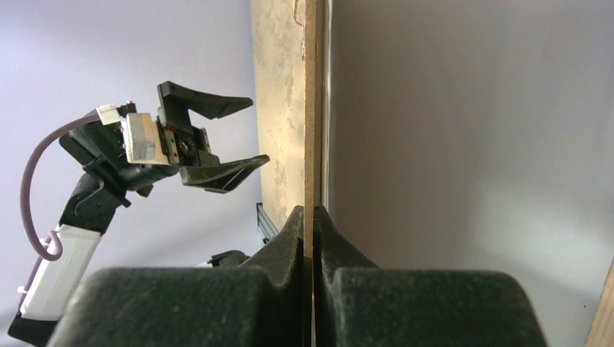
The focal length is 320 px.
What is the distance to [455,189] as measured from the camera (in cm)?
21.3

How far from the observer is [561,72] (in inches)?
5.66

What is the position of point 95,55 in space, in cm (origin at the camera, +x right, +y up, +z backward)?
(-48.0, 27.3, -68.5)

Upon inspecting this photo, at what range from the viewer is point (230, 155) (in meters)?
0.843

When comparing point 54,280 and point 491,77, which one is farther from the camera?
point 54,280

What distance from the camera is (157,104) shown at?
2.468 feet

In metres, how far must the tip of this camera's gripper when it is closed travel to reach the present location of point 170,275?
0.117

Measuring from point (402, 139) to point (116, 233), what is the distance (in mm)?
811

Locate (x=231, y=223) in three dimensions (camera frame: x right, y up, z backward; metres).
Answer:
(-0.234, -0.129, -0.903)

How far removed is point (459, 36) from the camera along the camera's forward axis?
19.5 centimetres

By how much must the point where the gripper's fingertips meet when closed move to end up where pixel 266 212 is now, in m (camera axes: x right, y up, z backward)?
(-0.119, -0.072, -0.676)

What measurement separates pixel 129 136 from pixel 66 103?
51.4 centimetres

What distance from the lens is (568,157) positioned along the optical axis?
14.6 cm

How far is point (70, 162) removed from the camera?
72.2 centimetres

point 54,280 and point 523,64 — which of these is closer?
point 523,64

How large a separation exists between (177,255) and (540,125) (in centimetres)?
89.8

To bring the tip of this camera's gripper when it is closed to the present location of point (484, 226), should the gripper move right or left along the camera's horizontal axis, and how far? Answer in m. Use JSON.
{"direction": "right", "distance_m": 0.108}

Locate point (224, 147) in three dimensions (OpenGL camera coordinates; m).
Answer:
(-0.233, 0.084, -0.831)

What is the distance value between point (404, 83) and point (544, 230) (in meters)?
0.143

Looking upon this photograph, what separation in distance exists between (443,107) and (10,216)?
919 mm

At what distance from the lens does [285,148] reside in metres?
0.596

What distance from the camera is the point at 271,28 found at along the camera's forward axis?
587 millimetres

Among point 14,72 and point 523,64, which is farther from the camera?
point 14,72

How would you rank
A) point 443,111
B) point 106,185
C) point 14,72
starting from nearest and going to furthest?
point 443,111 < point 106,185 < point 14,72

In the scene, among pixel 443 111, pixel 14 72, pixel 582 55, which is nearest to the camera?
pixel 582 55

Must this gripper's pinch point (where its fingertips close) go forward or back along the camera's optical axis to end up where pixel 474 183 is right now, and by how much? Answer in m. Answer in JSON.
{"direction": "forward", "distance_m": 0.048}
